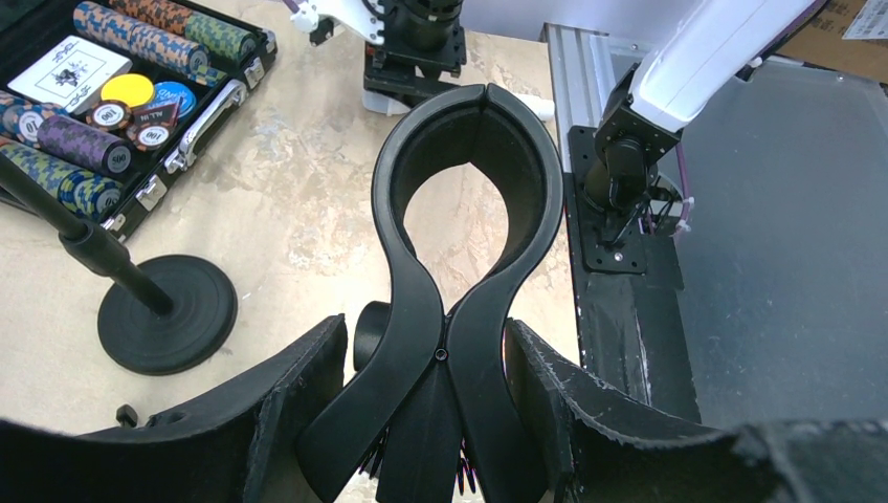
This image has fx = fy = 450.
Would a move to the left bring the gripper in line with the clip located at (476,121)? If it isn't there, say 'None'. No
